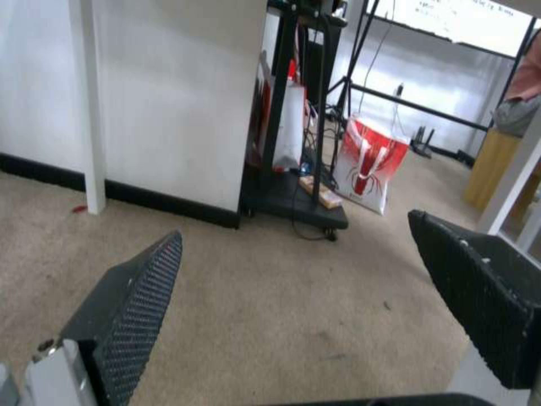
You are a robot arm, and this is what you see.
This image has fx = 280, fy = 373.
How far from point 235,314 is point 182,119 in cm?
Approximately 45.0 cm.
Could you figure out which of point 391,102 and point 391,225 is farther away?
Point 391,102.
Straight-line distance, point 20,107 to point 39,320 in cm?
Approximately 53.0 cm.
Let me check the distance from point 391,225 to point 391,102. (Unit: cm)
Approximately 181.0 cm.
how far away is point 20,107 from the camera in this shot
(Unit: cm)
Approximately 78.3 cm.
